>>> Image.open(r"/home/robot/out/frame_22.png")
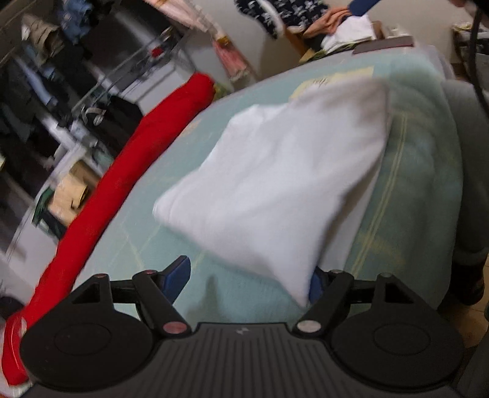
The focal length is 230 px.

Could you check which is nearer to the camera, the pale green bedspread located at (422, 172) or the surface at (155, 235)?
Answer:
The pale green bedspread located at (422, 172).
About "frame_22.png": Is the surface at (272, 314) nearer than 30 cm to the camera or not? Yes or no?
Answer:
Yes.
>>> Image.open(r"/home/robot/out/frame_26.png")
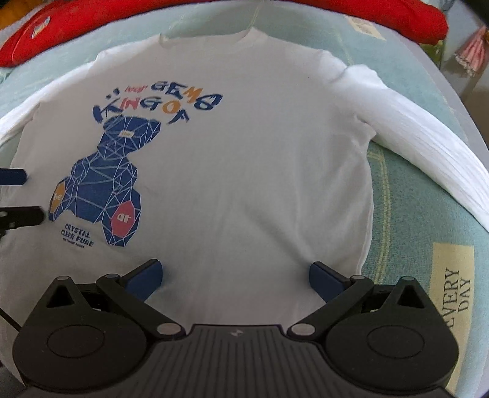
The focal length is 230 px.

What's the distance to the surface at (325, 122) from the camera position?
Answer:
18 cm.
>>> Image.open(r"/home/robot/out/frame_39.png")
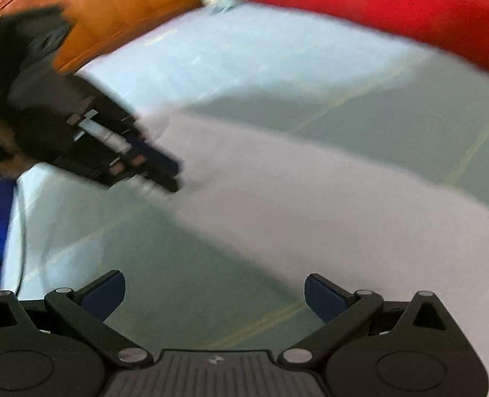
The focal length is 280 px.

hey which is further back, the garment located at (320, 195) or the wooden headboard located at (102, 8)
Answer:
The wooden headboard.
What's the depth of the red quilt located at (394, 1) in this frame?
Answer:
36 cm.
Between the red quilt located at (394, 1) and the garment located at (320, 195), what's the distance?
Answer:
44 cm.
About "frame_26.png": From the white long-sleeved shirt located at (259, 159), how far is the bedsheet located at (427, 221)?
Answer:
15 cm.
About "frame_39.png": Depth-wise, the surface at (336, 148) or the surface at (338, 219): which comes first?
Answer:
The surface at (338, 219).
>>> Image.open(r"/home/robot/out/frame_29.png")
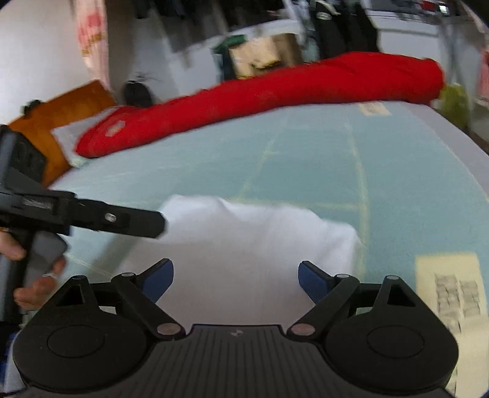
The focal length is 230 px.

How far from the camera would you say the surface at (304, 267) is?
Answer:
13 cm.
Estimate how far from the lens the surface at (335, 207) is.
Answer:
23 cm.
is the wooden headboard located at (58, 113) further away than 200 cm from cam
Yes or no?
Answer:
No.
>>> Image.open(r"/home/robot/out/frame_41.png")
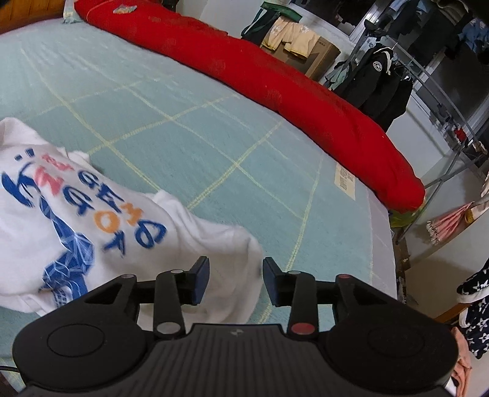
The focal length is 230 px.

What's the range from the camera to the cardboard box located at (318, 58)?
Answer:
136 cm.
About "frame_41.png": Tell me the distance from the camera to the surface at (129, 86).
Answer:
41 cm.
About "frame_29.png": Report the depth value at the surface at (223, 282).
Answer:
18 cm.
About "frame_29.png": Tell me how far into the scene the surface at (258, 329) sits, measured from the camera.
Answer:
5 cm.
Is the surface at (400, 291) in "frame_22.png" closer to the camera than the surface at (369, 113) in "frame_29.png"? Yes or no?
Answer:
Yes.
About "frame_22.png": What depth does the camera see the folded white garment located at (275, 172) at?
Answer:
18 cm.
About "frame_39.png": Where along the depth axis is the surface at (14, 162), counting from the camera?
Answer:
17 cm.
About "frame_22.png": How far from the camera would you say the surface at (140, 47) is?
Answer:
204 cm.
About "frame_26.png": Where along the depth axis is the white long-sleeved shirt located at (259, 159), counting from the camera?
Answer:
16 cm.
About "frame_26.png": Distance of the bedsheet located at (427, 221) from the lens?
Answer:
14 cm.
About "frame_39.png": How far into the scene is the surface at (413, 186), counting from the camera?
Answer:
21 cm.
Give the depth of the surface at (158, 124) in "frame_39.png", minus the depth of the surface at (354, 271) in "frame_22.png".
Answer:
25 cm.
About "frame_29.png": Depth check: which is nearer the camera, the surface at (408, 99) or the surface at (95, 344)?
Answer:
The surface at (95, 344).
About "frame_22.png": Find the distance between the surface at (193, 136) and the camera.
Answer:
62 cm.
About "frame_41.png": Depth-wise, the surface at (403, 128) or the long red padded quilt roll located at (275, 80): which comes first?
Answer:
The long red padded quilt roll located at (275, 80).
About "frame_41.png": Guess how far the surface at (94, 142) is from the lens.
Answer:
27 cm.
